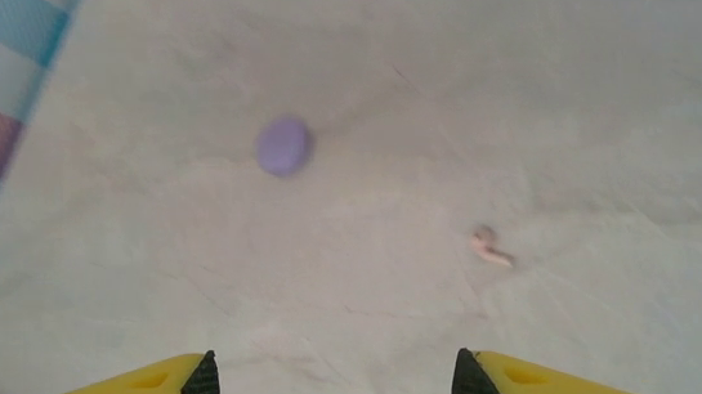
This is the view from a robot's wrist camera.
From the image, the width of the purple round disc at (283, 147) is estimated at 4.7 cm.
